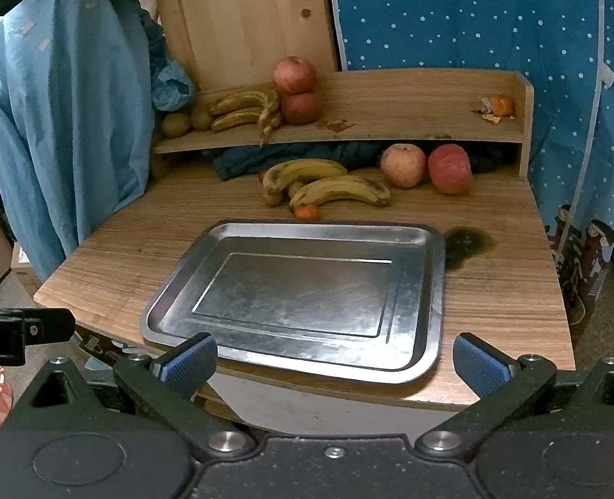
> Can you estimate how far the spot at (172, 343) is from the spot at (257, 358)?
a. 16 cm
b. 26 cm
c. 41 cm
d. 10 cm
d
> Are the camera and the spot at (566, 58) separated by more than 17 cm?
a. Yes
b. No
a
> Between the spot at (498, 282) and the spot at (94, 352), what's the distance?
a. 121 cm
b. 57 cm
b
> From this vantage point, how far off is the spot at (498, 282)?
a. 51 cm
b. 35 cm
b
